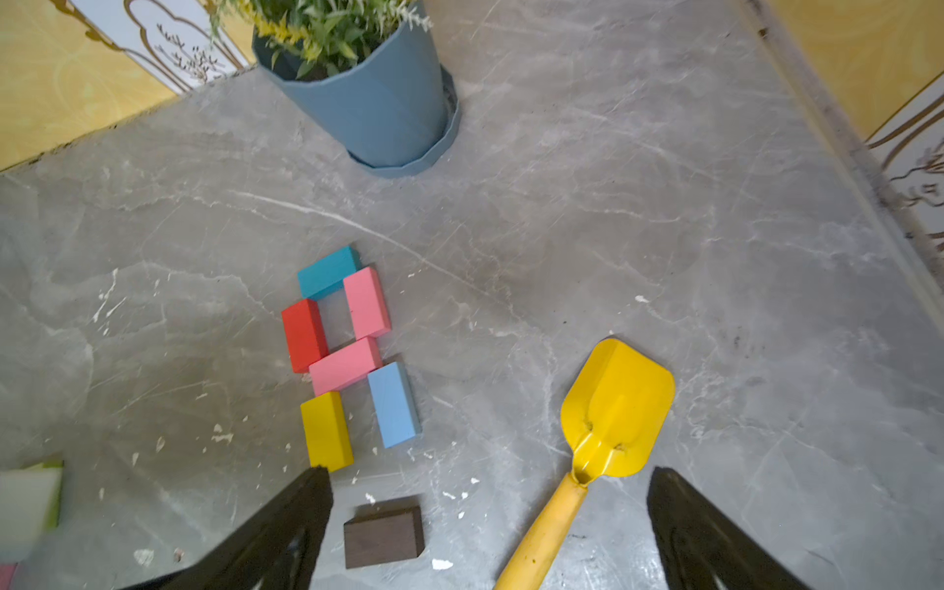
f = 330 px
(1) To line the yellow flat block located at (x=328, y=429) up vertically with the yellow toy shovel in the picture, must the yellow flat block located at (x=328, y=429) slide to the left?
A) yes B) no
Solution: B) no
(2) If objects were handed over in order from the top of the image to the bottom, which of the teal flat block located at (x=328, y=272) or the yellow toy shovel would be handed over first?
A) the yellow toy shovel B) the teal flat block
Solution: B) the teal flat block
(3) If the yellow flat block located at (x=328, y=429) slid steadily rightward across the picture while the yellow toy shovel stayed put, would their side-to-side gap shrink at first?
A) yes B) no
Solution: A) yes
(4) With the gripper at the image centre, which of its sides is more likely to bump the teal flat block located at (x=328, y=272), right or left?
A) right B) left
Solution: B) left
